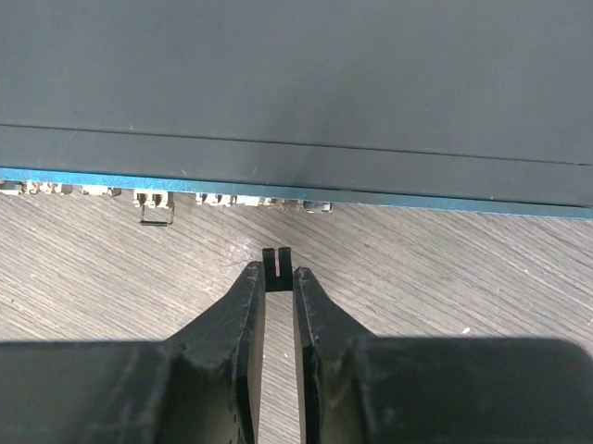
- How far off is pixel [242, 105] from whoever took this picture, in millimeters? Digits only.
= 147
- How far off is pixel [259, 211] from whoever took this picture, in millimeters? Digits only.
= 194
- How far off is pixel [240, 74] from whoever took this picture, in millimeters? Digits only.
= 146
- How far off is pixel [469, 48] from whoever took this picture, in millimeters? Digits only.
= 146
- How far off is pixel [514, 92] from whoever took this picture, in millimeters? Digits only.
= 148
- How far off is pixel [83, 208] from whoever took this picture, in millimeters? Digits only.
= 192
